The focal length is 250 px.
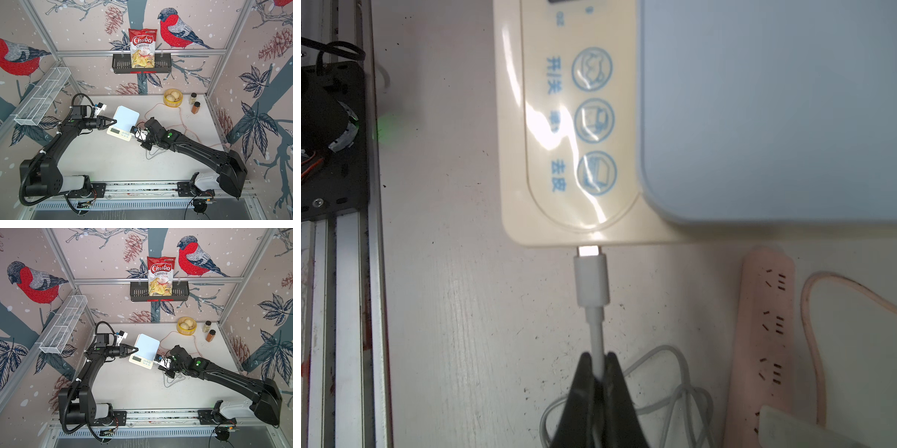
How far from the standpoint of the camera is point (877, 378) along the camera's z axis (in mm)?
277

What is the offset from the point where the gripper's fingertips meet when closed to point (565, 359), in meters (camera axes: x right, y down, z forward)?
(-0.032, 0.075, 0.152)

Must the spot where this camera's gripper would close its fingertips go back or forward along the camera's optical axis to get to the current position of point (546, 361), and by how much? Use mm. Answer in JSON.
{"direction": "forward", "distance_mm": 150}

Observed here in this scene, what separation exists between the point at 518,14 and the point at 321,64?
394mm

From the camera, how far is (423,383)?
0.230m

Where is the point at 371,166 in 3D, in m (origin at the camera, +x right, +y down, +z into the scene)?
(-0.265, -0.062, 0.288)

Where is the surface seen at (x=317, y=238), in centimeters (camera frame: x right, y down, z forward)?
(-29.3, 1.4, 25.6)

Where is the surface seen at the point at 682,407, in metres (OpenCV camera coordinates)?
(0.081, 0.166, 0.246)

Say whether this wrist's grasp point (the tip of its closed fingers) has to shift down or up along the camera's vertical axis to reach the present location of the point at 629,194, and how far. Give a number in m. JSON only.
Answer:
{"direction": "up", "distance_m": 0.059}

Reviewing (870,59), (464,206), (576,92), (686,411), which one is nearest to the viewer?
(870,59)

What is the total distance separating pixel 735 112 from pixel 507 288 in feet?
0.830

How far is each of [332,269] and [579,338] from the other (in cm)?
26.3

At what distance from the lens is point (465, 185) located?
0.963 ft

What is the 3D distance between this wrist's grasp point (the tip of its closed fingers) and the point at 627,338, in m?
0.178

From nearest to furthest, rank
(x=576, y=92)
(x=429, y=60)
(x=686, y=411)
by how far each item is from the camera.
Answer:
(x=576, y=92)
(x=686, y=411)
(x=429, y=60)

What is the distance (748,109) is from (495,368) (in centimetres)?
27.1

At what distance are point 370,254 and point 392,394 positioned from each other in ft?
0.424

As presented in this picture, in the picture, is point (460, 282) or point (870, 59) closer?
point (870, 59)

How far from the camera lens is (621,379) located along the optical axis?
0.080m

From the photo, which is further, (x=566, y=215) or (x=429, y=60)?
(x=429, y=60)

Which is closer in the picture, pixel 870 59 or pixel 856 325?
pixel 870 59

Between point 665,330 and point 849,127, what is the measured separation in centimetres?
24.4

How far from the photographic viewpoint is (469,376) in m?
0.235

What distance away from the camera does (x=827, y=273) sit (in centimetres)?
31.0

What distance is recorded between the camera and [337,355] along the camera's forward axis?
0.753ft

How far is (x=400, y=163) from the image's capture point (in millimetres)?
293

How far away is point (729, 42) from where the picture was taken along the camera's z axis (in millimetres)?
67
